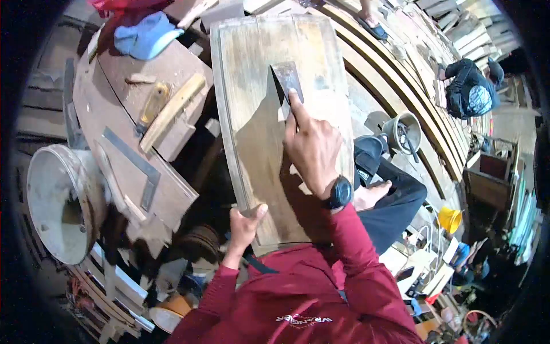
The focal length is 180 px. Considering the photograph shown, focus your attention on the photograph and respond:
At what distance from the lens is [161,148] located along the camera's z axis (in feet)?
1.030

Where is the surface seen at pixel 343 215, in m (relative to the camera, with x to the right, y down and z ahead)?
(0.111, 0.083, 0.293)

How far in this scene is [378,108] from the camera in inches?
44.13

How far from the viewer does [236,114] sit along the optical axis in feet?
1.019

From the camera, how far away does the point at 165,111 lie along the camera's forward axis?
11.14 inches

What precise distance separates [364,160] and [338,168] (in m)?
0.182

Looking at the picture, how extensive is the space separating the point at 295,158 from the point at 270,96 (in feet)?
0.441

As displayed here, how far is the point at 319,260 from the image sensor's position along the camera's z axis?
1.301 feet

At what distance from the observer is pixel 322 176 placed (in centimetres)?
27.2

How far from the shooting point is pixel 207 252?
83.3 cm

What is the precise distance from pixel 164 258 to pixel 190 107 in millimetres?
788

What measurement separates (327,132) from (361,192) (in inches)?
14.28

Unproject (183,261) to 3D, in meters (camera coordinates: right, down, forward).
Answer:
(-0.507, 0.484, 0.717)

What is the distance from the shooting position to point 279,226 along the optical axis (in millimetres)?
391

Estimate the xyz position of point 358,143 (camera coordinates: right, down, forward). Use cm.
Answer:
(23.7, -7.6, 49.6)

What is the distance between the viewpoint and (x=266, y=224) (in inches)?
15.19

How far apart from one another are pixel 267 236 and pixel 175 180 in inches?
9.76
